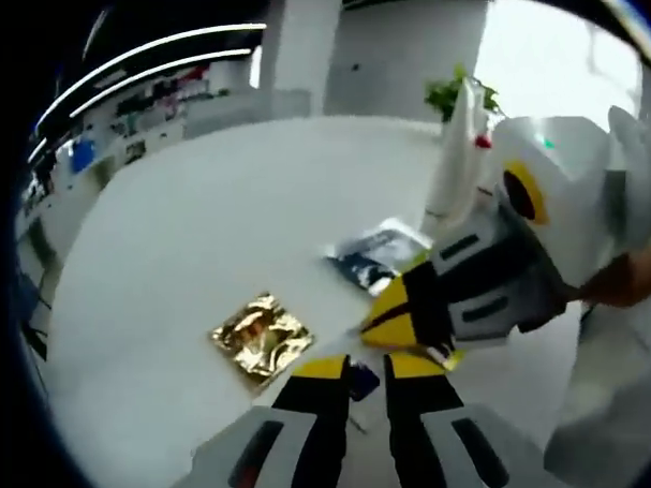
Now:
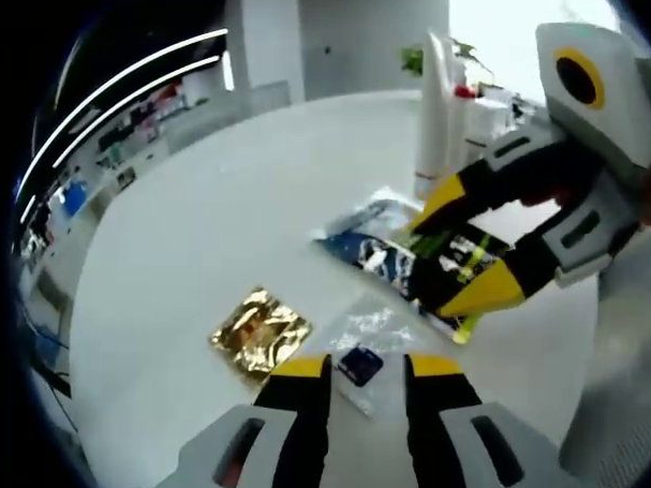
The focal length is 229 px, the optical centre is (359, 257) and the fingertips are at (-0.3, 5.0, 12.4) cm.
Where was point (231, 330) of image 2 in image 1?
[233, 330]
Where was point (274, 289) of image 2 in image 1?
[280, 296]
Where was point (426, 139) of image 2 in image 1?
[442, 181]
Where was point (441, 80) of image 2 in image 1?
[466, 129]
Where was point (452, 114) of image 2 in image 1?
[469, 161]
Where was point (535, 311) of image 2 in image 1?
[519, 349]
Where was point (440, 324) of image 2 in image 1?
[433, 352]
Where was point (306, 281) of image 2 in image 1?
[312, 295]
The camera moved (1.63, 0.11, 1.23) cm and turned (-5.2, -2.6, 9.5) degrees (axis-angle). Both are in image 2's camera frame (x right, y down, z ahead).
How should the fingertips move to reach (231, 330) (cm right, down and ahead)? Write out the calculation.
In image 1: (233, 330)
Lens distortion: too large to triangulate
Estimated depth ≈ 14.7 cm
Right of the camera ≈ -9.7 cm
Down from the camera ≈ 5.5 cm
Offset = (right, down, depth) − fingertips = (-9.7, 5.5, 14.7) − (-0.3, 5.0, 12.4) = (-9.4, 0.5, 2.3) cm
Would the fingertips close on that exact spot? no
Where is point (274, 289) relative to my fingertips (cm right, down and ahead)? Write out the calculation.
In image 1: (280, 296)
Lens distortion: too large to triangulate
Estimated depth ≈ 17.3 cm
Right of the camera ≈ -6.9 cm
Down from the camera ≈ 2.5 cm
Offset = (right, down, depth) − fingertips = (-6.9, 2.5, 17.3) − (-0.3, 5.0, 12.4) = (-6.6, -2.5, 4.9) cm
Would the fingertips close on that exact spot? no
